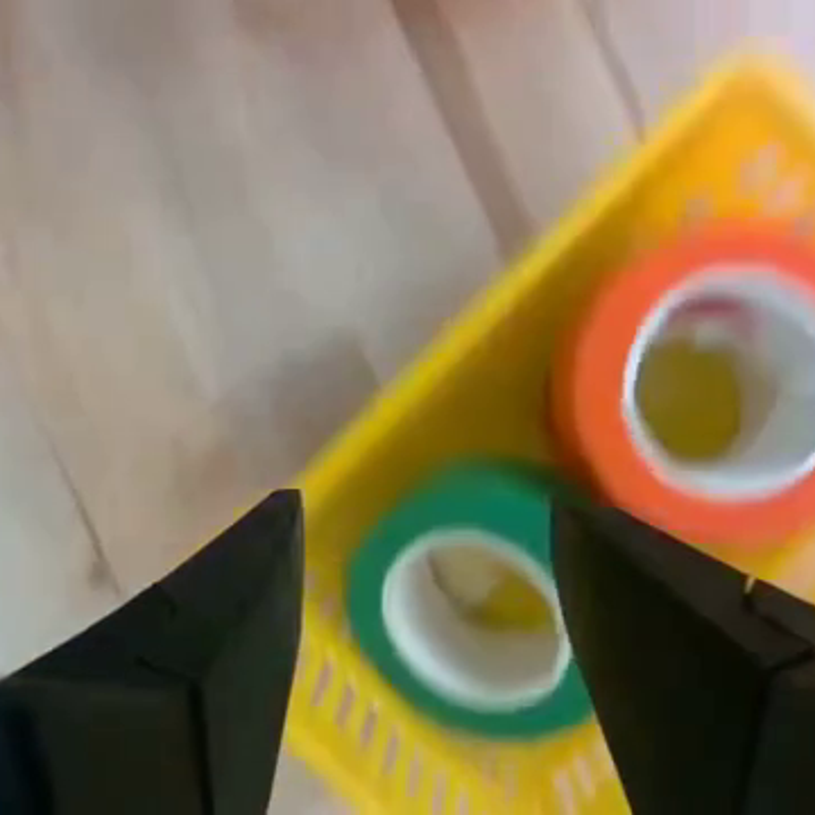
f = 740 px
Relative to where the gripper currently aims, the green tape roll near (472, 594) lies 1.3 centimetres right and 5.2 centimetres down.
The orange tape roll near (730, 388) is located 10.5 centimetres from the end effector's fingertips.
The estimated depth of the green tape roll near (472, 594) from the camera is 18.1 centimetres.
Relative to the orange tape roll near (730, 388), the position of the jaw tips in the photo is lower.
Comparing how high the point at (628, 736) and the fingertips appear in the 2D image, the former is lower.
